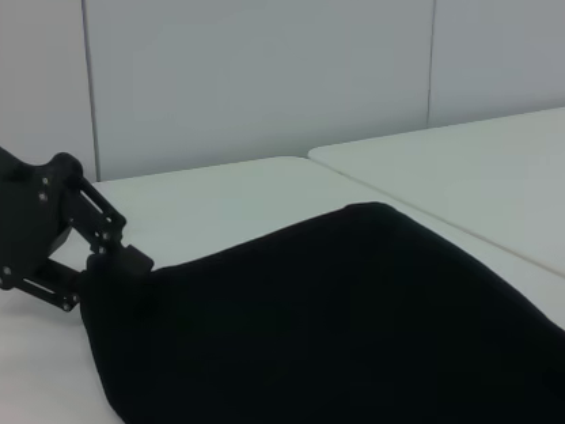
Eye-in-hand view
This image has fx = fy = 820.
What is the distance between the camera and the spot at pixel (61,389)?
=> 435 mm
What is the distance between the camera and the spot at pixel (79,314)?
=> 516 mm
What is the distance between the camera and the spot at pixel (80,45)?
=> 751 mm
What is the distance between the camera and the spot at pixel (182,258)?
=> 596 mm
